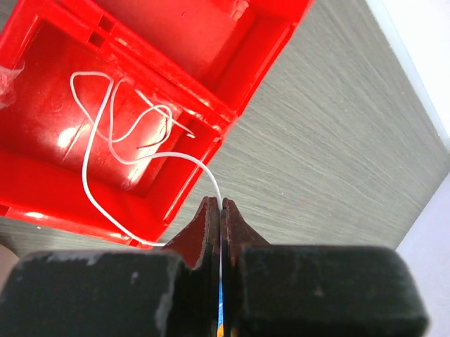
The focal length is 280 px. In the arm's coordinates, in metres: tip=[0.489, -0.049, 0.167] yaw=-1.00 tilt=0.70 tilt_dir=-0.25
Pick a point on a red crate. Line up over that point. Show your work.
Red crate: pixel (199, 56)
Spot straight below the gripper: (140, 135)
Offset right in the image ≈ 0.062 m
Offset up in the image ≈ 0.069 m
Image right, in the arm's axes = (cos(yaw), sin(yaw)) = (cos(-1.00), sin(-1.00)) = (0.540, -0.841)
Image up, in the arm's axes = (-sin(yaw), cos(yaw)) = (0.841, 0.540)
Move = offset right × image right + offset up × image up = 0.062 × (0.540, -0.841) + 0.069 × (0.841, 0.540) = (0.092, -0.015) m
New position = tip + move = (0.489, -0.049) + (0.092, -0.015) = (0.581, -0.064) m
Length of the move = √(0.092² + (-0.015)²) = 0.093 m
Lined up before moving (within 0.02 m)? 0.093 ≥ 0.02, so no
